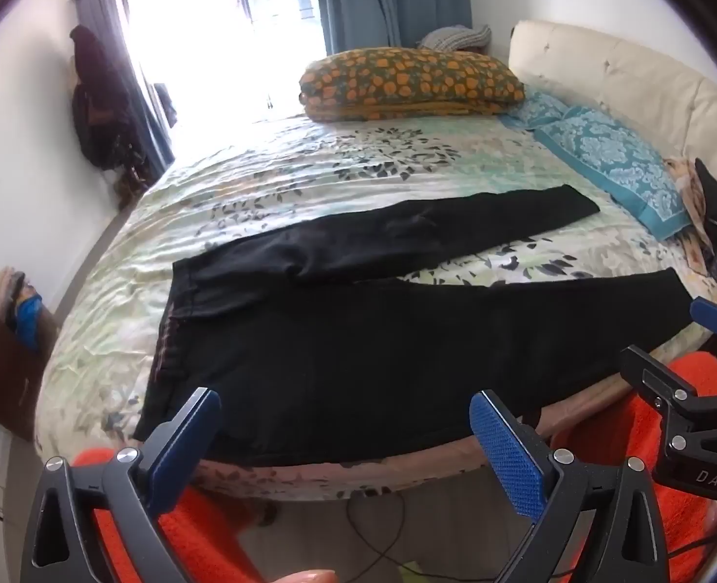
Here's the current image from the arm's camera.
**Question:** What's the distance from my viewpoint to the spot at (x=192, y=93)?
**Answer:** about 237.3 centimeters

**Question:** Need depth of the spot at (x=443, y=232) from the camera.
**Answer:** about 50.5 centimeters

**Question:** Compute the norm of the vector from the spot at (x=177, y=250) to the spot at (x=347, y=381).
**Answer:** about 49.9 centimeters

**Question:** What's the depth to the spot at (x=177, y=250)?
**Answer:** about 57.2 centimeters

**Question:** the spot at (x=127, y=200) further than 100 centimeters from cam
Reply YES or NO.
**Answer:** YES

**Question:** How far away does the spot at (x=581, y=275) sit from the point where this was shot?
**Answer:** about 40.9 centimeters

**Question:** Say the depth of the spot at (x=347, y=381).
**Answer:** about 31.5 centimeters

